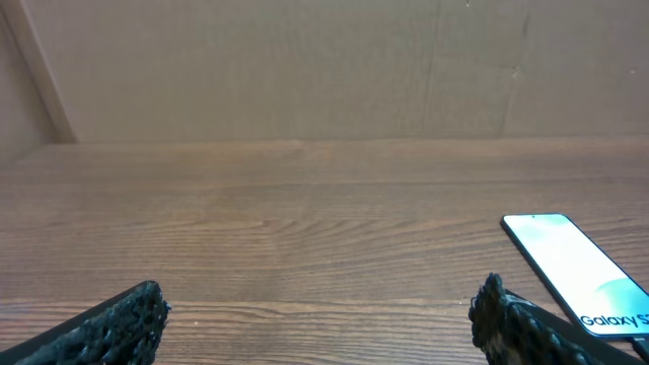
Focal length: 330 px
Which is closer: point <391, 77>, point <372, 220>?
point <372, 220>
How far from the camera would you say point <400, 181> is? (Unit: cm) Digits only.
47.5
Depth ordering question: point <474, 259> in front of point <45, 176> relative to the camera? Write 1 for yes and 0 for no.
1
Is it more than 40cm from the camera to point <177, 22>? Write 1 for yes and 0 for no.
1
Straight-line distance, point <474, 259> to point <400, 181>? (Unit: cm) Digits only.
16.5
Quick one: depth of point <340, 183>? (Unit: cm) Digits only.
48.0
